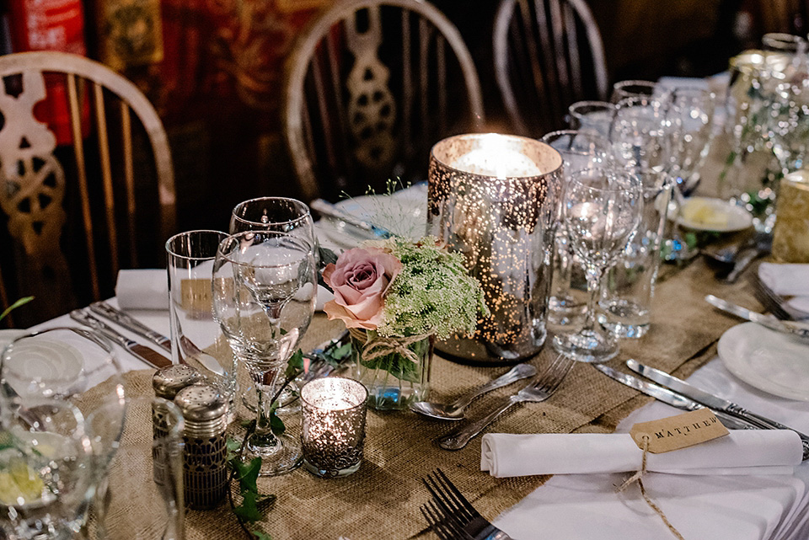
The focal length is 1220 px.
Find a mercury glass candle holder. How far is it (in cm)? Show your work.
Pixel: (498, 236)
Endpoints: (490, 133), (510, 362)
Apparent size = √((510 − 490)² + (362 − 133)²) = 230 px
Actual size ≈ 19.5 cm
Depth = focal length × actual size ÷ apparent size = 1220 × 19.5 ÷ 230 = 103.4 cm
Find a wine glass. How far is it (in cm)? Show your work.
Pixel: (265, 322)
Endpoints: (262, 231), (272, 473)
Apparent size = √((272 − 262)² + (473 − 231)²) = 242 px
Actual size ≈ 17.8 cm
Depth = focal length × actual size ÷ apparent size = 1220 × 17.8 ÷ 242 = 89.7 cm
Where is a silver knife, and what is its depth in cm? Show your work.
Pixel: (670, 396)
Endpoints: (592, 366), (756, 428)
Apparent size = √((756 − 592)² + (428 − 366)²) = 175 px
Actual size ≈ 14.7 cm
Depth = focal length × actual size ÷ apparent size = 1220 × 14.7 ÷ 175 = 102.5 cm
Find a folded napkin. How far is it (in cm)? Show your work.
Pixel: (629, 455)
Endpoints: (480, 455), (801, 452)
Apparent size = √((801 − 480)² + (455 − 452)²) = 321 px
Actual size ≈ 24.4 cm
Depth = focal length × actual size ÷ apparent size = 1220 × 24.4 ÷ 321 = 92.7 cm
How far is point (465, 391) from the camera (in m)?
1.015
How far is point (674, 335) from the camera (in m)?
1.128
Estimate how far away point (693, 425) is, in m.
0.938
